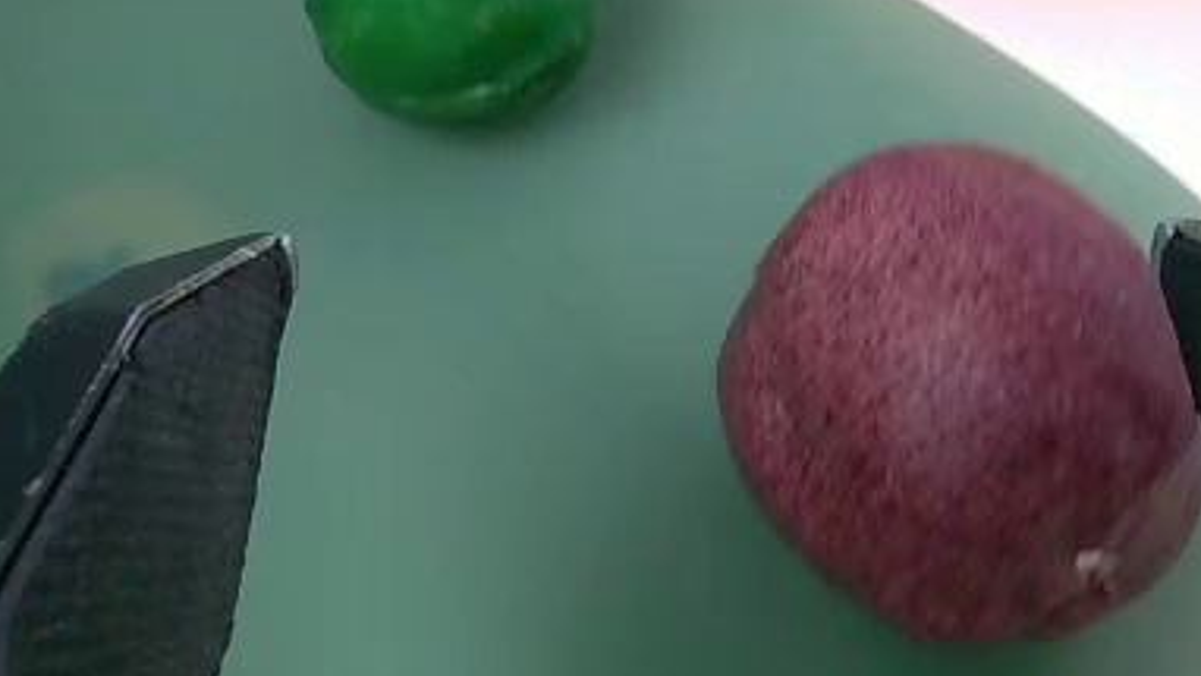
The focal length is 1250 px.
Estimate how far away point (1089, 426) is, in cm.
13.7
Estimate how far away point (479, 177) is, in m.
0.220
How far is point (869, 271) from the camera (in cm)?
14.9
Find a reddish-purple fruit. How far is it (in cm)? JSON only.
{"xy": [951, 375], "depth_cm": 13.9}
